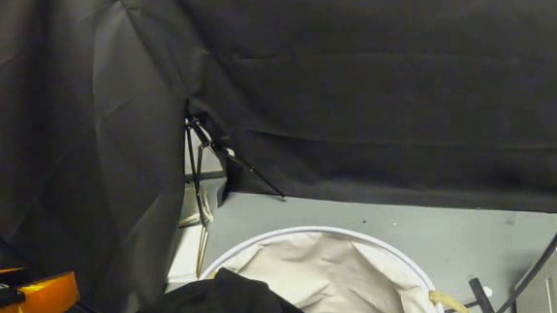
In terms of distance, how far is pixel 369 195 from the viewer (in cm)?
113.5

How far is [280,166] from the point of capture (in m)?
1.191

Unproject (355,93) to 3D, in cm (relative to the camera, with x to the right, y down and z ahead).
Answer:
(22.7, -22.1, 90.0)

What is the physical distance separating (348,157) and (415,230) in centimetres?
39.0

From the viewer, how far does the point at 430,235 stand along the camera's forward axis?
98.0 cm

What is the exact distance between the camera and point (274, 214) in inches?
48.67

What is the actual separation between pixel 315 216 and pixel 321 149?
30.7 centimetres

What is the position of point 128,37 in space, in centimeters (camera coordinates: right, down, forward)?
(-52.7, -48.7, 91.7)

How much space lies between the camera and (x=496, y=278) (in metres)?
0.759

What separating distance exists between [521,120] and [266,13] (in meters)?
0.848

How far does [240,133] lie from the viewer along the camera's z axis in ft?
3.780

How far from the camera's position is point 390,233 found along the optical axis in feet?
3.392

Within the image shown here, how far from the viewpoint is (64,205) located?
0.857 metres

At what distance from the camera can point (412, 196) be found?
42.09 inches

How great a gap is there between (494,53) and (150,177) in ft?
3.970

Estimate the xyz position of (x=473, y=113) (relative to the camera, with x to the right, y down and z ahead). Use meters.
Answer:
(0.571, -0.167, 0.790)

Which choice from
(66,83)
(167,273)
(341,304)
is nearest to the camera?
(341,304)

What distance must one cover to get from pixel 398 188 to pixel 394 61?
532 mm

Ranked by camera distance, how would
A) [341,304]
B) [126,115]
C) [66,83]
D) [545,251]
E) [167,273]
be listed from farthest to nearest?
[167,273], [126,115], [66,83], [341,304], [545,251]

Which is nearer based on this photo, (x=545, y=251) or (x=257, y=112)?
(x=545, y=251)

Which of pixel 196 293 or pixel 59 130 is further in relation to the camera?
pixel 59 130

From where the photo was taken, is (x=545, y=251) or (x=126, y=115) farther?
(x=126, y=115)

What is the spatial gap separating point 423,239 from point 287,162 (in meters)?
0.602
